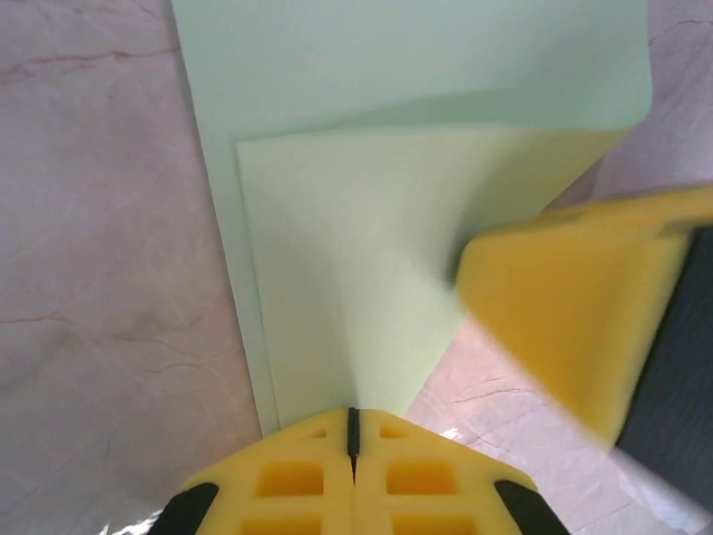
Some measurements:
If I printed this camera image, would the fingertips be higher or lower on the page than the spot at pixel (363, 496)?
Higher.

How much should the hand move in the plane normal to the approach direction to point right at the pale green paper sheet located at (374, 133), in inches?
Right: 0.1 inches / up: 2.4 inches.

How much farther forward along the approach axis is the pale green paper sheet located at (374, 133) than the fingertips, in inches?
0.3 inches.

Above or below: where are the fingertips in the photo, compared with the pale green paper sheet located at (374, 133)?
Below.

